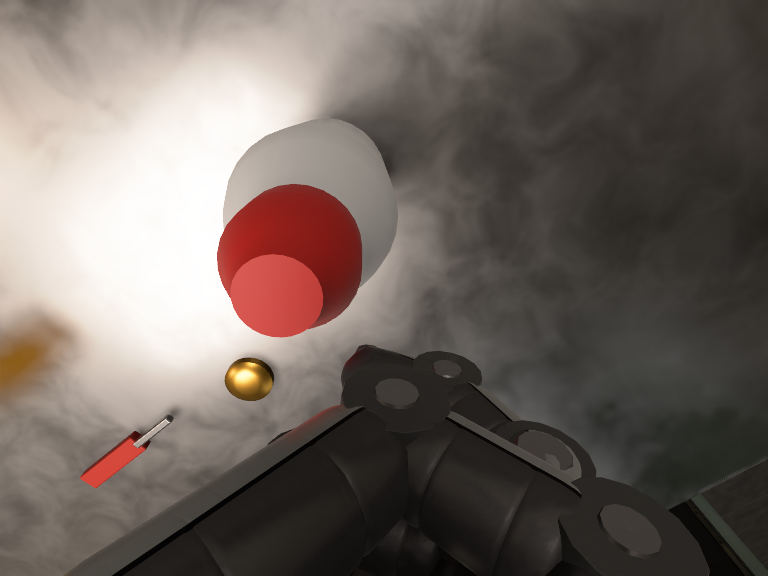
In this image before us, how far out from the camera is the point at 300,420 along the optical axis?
0.423 meters

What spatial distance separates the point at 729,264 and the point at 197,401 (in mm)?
508

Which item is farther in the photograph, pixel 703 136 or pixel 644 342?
pixel 644 342

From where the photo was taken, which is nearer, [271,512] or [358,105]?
[271,512]

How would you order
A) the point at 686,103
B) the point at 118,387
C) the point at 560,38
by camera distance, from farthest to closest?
the point at 118,387
the point at 686,103
the point at 560,38

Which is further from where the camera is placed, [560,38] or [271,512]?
[560,38]

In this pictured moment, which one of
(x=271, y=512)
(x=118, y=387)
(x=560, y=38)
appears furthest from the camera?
(x=118, y=387)

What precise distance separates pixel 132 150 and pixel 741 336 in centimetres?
56.3

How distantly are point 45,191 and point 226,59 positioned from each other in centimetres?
17.5

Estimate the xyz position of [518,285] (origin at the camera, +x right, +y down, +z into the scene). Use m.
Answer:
(0.120, -0.002, 0.375)

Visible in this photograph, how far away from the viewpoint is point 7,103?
299 millimetres

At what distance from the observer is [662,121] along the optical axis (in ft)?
1.065

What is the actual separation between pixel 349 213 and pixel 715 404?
0.478 metres

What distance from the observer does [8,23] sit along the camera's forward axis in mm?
280

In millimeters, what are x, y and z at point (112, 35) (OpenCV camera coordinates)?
(-184, -171, 285)

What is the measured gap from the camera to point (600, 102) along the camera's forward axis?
0.317 m

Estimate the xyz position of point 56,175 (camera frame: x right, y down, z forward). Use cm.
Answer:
(-24.9, -8.5, 31.9)

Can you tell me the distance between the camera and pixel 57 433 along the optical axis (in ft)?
1.363

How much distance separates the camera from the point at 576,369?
1.359ft

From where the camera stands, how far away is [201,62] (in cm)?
29.4

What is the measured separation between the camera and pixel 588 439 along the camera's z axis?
45.2cm

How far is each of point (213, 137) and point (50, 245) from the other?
0.165 metres

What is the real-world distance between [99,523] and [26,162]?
0.389 metres
